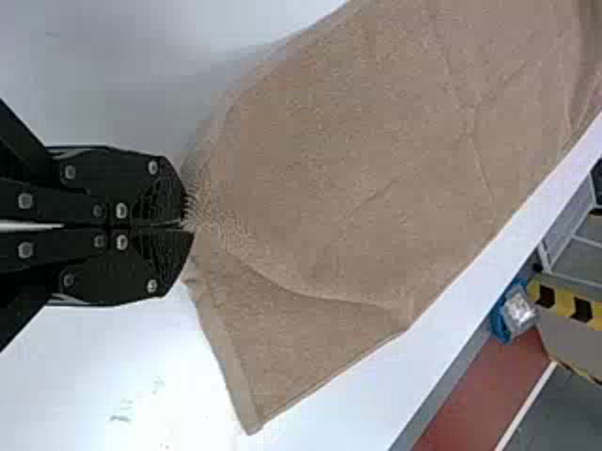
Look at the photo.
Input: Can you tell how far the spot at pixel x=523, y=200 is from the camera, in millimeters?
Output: 528 mm
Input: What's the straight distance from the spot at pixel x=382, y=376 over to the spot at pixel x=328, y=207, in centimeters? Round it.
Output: 22 cm
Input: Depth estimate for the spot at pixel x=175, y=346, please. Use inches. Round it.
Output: 13 in
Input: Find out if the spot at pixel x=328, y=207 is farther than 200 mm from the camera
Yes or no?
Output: Yes
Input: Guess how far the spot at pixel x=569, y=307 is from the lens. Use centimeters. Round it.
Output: 202 cm
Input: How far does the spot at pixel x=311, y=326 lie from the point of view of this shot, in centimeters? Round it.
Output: 39 cm
